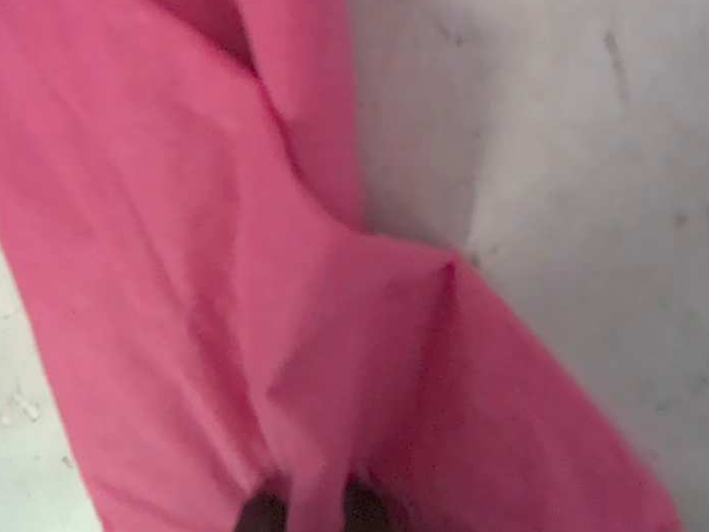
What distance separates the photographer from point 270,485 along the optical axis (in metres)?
0.10

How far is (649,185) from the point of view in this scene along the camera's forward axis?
7.1 cm

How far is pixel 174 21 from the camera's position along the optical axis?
2.63 inches

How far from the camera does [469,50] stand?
0.231 ft

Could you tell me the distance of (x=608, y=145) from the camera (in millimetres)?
70

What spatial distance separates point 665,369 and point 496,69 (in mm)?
36

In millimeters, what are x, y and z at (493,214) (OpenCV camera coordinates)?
(15, -6, 79)

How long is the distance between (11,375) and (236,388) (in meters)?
0.07

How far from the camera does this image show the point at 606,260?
7.7cm

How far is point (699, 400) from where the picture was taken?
0.264ft

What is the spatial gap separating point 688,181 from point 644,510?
1.47 inches

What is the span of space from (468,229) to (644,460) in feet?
0.11

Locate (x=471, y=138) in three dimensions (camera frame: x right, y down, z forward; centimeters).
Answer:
(1.3, -1.4, 7.5)

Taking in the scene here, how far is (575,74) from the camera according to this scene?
0.07 m
